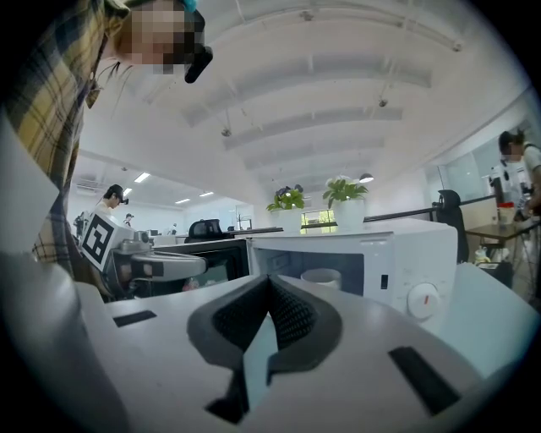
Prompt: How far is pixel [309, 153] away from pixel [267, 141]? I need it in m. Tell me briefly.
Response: Estimated: 1.54 m.

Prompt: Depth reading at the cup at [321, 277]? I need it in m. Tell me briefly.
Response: Close to 0.30 m.

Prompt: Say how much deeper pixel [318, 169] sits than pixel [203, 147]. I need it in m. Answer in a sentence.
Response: It's 1.86 m deeper.

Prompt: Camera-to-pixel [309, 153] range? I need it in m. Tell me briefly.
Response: 4.10 m or so.

